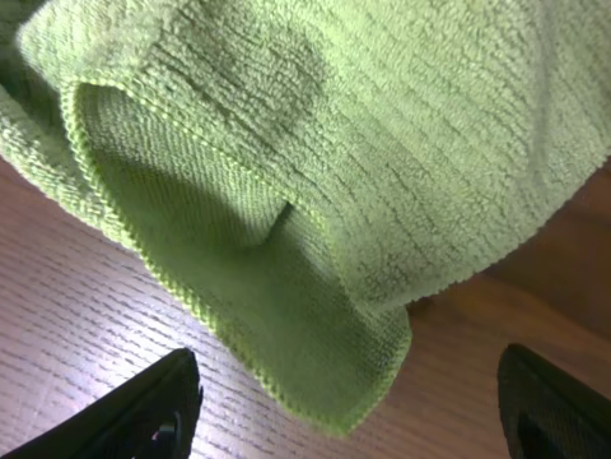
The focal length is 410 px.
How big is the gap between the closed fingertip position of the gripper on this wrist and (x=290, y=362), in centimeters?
2.3

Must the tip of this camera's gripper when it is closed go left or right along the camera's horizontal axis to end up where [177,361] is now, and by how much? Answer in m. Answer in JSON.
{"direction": "left", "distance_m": 0.035}

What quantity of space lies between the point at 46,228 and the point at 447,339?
0.523 feet

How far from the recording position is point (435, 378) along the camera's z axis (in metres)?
0.14

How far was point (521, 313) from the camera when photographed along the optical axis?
0.455 ft

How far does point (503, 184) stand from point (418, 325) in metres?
0.06

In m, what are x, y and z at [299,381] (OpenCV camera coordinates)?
(-0.001, 0.041, 0.111)

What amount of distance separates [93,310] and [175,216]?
0.07 metres

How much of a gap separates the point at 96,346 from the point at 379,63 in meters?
0.15

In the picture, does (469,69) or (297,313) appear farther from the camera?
(297,313)

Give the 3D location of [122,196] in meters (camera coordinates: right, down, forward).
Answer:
(-0.052, -0.009, 0.122)

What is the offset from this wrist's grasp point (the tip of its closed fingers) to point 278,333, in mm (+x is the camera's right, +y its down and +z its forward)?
(-16, -5, 25)

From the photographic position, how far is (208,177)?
0.13m

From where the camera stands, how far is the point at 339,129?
115 millimetres

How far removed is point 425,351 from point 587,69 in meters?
0.10

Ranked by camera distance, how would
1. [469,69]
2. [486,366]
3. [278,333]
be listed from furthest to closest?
[486,366], [278,333], [469,69]

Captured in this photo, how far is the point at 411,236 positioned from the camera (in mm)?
113

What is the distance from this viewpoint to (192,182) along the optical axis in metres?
0.13

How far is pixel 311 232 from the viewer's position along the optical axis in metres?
0.13

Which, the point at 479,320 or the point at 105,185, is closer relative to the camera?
the point at 105,185

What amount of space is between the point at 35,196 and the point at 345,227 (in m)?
0.13

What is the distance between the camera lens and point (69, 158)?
0.464ft

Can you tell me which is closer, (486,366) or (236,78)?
(236,78)

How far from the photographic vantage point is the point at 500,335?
14.0 cm

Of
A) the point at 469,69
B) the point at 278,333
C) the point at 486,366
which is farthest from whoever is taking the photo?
the point at 486,366

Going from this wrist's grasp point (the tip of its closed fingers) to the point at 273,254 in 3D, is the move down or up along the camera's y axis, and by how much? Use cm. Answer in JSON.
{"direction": "up", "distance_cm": 2.6}

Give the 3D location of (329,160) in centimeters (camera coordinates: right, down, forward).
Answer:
(0.7, -2.0, 11.7)
